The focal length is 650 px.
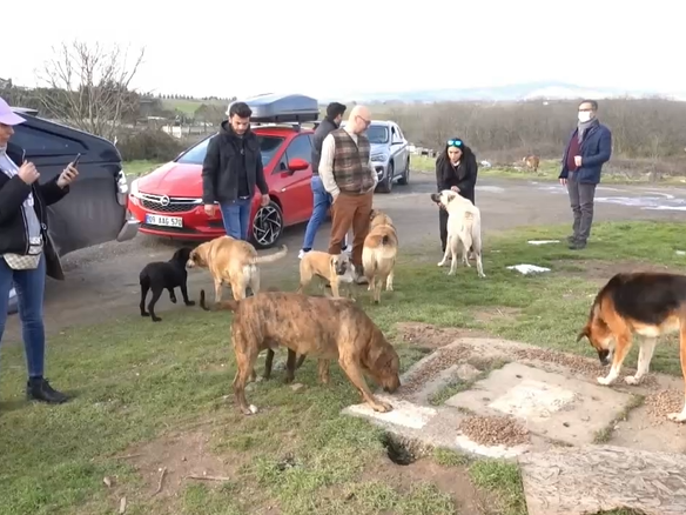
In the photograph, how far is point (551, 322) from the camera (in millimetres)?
6169

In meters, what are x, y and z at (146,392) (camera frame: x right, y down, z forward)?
(-1.45, 0.99, 4.78)

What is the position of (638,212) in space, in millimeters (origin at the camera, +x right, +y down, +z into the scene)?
(6699, -1026, 14941)

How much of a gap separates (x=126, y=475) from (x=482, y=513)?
6.39 feet

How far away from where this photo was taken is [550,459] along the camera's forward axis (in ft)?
11.0

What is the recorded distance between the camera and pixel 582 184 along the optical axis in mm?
9563

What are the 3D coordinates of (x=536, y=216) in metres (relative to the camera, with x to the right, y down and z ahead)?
(4.19, -0.88, 14.25)

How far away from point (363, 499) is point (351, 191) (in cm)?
434

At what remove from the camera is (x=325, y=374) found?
4.79 m

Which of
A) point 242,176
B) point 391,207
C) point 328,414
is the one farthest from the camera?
point 391,207

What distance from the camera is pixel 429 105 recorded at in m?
60.6

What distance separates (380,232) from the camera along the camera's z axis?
23.4 ft

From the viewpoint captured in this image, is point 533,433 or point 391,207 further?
point 391,207

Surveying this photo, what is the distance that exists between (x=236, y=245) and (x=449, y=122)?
151 feet

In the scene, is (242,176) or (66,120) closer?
(242,176)

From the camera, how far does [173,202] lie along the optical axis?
9670 millimetres

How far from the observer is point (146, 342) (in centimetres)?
592

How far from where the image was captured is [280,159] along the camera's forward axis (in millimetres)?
10731

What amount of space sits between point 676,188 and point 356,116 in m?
19.0

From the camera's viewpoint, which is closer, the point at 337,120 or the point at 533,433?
the point at 533,433

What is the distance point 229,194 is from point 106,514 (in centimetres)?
420

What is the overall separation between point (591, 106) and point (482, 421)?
6.84m

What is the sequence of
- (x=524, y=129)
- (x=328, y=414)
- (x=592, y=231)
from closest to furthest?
(x=328, y=414), (x=592, y=231), (x=524, y=129)
